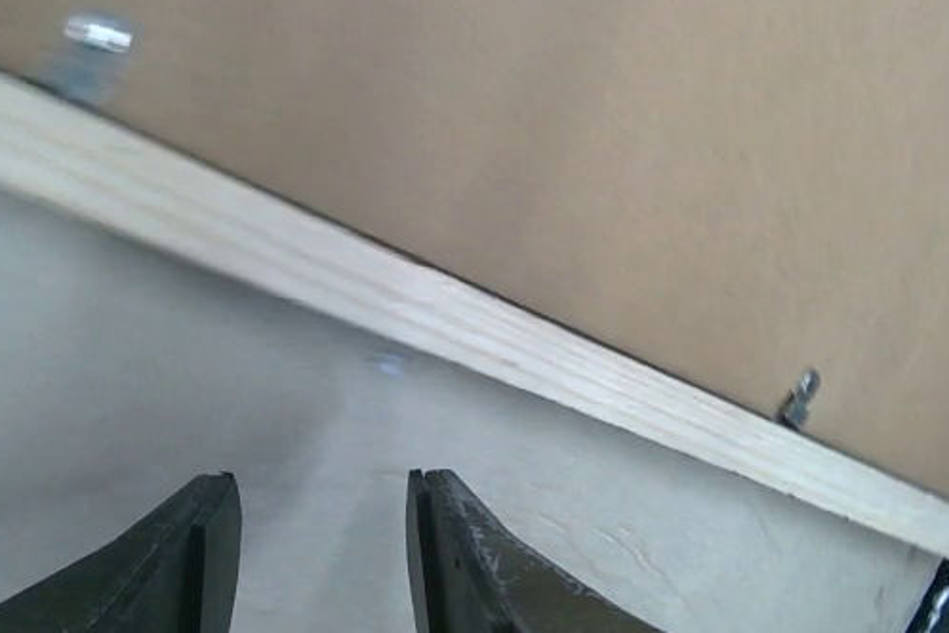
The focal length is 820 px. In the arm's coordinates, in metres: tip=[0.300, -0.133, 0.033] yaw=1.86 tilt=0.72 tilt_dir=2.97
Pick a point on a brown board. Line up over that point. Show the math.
Brown board: at (747, 119)
Spot straight below the gripper: (293, 453)
Gap right in the image ≈ 0.114 m
Gap up in the image ≈ 0.070 m
Image right, in the arm's axes = (cos(yaw), sin(yaw)) = (cos(1.86), sin(1.86)) = (-0.285, 0.958)
Image up, in the arm's axes = (-sin(yaw), cos(yaw)) = (-0.958, -0.285)
Move = gap right × image right + gap up × image up = 0.114 × (-0.285, 0.958) + 0.070 × (-0.958, -0.285) = (-0.100, 0.089) m
New position = tip + move = (0.300, -0.133) + (-0.100, 0.089) = (0.200, -0.044) m
Distance to move = √((-0.100)² + 0.089²) = 0.134 m
Lined up before moving (within 0.02 m)? 0.134 ≥ 0.02, so no
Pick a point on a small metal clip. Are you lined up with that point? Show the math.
Small metal clip: at (793, 414)
Spot straight below the gripper: (293, 453)
Gap right in the image ≈ 0.139 m
Gap up in the image ≈ -0.006 m, ignoring height (the point only appears above the landing spot because of the viewpoint)
Image right, in the arm's axes = (cos(yaw), sin(yaw)) = (cos(1.86), sin(1.86)) = (-0.285, 0.958)
Image up, in the arm's axes = (-sin(yaw), cos(yaw)) = (-0.958, -0.285)
Move = gap right × image right + gap up × image up = 0.139 × (-0.285, 0.958) + (-0.006) × (-0.958, -0.285) = (-0.034, 0.135) m
New position = tip + move = (0.300, -0.133) + (-0.034, 0.135) = (0.266, 0.002) m
Distance to move = √((-0.034)² + 0.135²) = 0.139 m
Lined up (within 0.02 m)? 0.139 ≥ 0.02, so no
